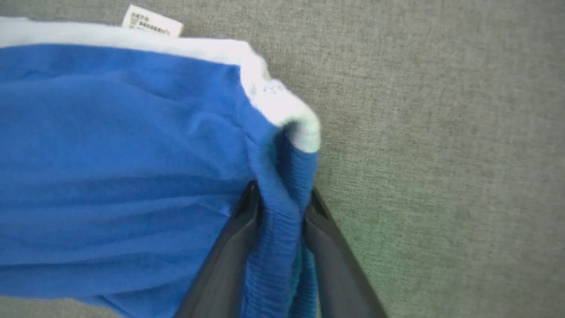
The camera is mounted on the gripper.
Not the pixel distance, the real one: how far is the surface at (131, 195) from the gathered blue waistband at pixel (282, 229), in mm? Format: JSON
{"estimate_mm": 69}
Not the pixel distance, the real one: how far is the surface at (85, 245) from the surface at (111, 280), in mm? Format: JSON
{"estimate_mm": 20}
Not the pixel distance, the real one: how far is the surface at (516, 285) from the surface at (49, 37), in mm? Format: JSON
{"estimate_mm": 250}
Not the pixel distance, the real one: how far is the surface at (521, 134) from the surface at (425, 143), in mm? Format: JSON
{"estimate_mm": 47}
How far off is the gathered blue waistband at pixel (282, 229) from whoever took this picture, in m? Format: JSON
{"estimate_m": 0.08}
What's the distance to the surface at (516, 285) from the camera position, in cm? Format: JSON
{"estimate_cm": 10}
